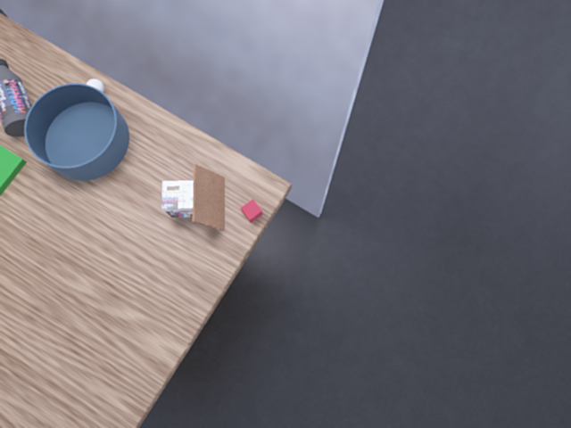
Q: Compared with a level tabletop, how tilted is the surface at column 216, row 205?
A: Around 62 deg
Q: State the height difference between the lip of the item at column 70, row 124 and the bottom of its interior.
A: Around 6.4 centimetres
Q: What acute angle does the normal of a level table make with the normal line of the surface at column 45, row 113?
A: Around 90 deg
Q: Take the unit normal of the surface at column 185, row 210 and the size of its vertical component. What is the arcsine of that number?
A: Around 2 deg
